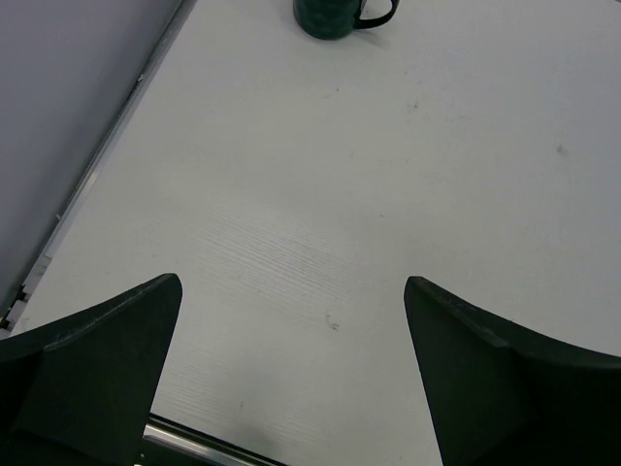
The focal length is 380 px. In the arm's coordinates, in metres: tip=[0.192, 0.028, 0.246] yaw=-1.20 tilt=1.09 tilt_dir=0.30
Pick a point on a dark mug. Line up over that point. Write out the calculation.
Dark mug: at (324, 18)
Where the gripper would land: (271, 303)
Gap right in the image ≈ 0.051 m
Gap up in the image ≈ 0.314 m
Image right, in the arm's axes = (cos(yaw), sin(yaw)) = (cos(-1.20), sin(-1.20)) = (0.362, -0.932)
Image up, in the arm's axes = (-sin(yaw), cos(yaw)) = (0.932, 0.362)
Move = gap right · image right + gap up · image up = 0.051 · (0.362, -0.932) + 0.314 · (0.932, 0.362) = (0.311, 0.066) m
Target = tip + move = (0.192, 0.028) + (0.311, 0.066) = (0.503, 0.094) m
Length of the move = √(0.311² + 0.066²) = 0.318 m
Lined up before the move (within 0.02 m)? 0.318 ≥ 0.02, so no
